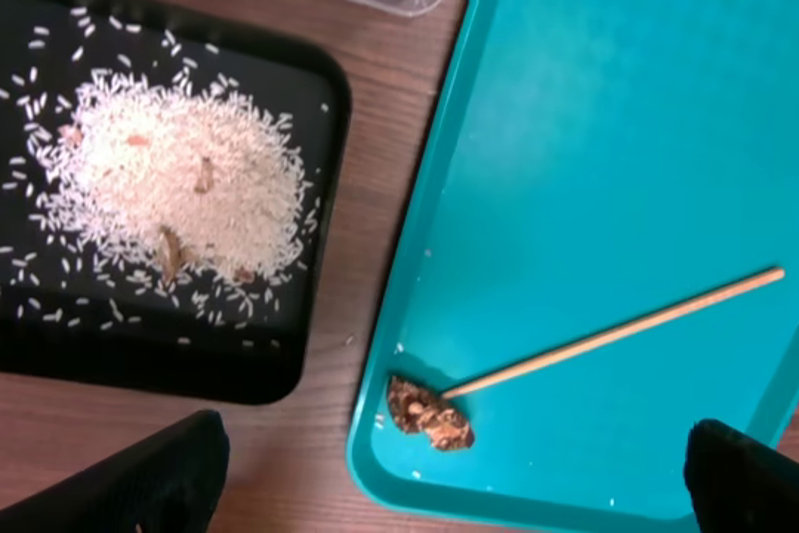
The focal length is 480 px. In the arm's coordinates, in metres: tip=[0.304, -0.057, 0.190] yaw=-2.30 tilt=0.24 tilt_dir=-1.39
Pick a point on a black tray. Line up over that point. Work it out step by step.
Black tray: at (133, 356)
Where the gripper would land: (407, 242)
Gap right in the image ≈ -0.157 m
Gap up in the image ≈ -0.064 m
Image right, in the arm's axes = (cos(yaw), sin(yaw)) = (cos(-2.30), sin(-2.30)) = (-0.666, -0.746)
Image up, in the arm's axes = (-sin(yaw), cos(yaw)) = (0.746, -0.666)
Move = gap right * image right + gap up * image up = -0.157 * (-0.666, -0.746) + (-0.064) * (0.746, -0.666) = (0.057, 0.160) m
Goal = tip + move = (0.304, -0.057) + (0.057, 0.160) = (0.361, 0.103) m
Distance to move = sqrt(0.057^2 + 0.160^2) = 0.170 m
Lined up before moving (within 0.02 m)? 0.170 >= 0.02, so no
